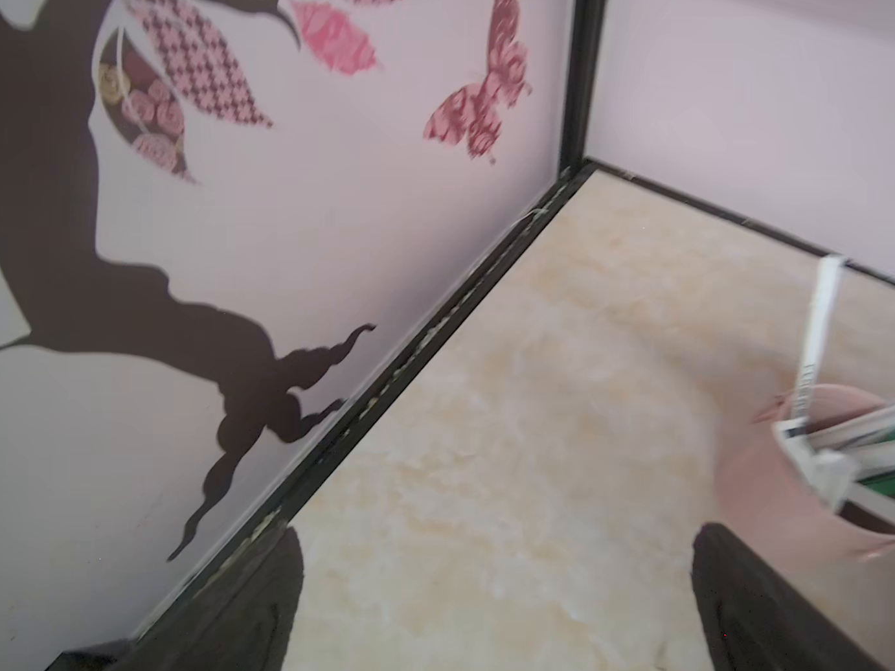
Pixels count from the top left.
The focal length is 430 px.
**Question:** L/R offset to the straw cup located at (750, 488) from the tips? Use a full sentence.
**Answer:** The lateral shift required before the jaws line up with the straw cup located at (750, 488) is 19.6 centimetres right.

**Question:** Compute the depth of the straw cup located at (750, 488) in camera coordinates. Use a full sentence.
**Answer:** The distance between the lens and the straw cup located at (750, 488) is 32.3 centimetres.

